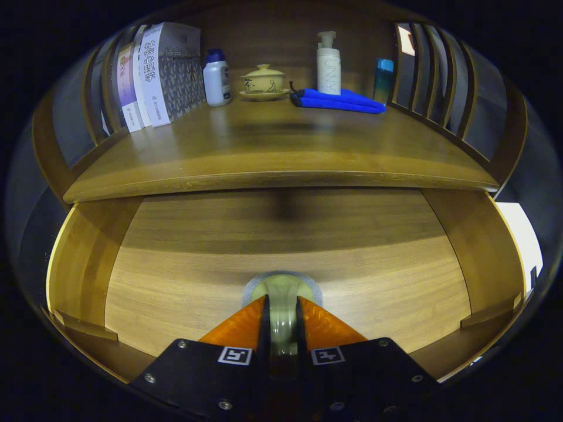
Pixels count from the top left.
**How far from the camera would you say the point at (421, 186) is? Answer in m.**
About 0.119 m

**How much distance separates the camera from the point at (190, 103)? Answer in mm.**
About 256 mm

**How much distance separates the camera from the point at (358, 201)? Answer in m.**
About 0.249 m

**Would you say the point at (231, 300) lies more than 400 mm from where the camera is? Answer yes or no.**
No

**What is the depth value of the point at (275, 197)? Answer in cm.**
About 25.7 cm

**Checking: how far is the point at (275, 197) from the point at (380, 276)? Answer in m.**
About 0.171 m

